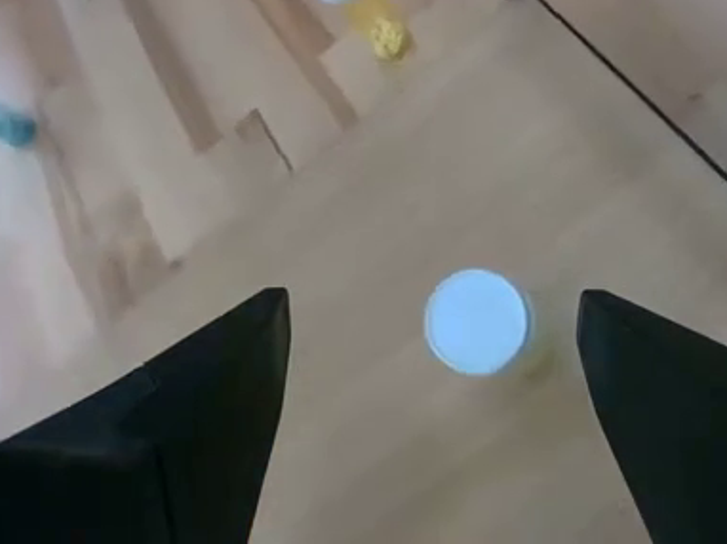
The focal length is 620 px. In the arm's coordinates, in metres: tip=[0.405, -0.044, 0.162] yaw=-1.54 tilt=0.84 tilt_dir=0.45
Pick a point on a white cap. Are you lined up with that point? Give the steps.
White cap: at (480, 322)
Going straight down, the gripper lands at: (502, 353)
Gap right in the image ≈ -0.005 m
Gap up in the image ≈ 0.007 m
Image right, in the arm's axes = (cos(yaw), sin(yaw)) = (cos(-1.54), sin(-1.54)) = (0.031, -1.000)
Image up, in the arm's axes = (-sin(yaw), cos(yaw)) = (1.000, 0.031)
Move = gap right × image right + gap up × image up = -0.005 × (0.031, -1.000) + 0.007 × (1.000, 0.031) = (0.007, 0.005) m
New position = tip + move = (0.405, -0.044) + (0.007, 0.005) = (0.412, -0.039) m
Length of the move = √(0.007² + 0.005²) = 0.009 m
Lined up (within 0.02 m)? 0.009 < 0.02, so yes
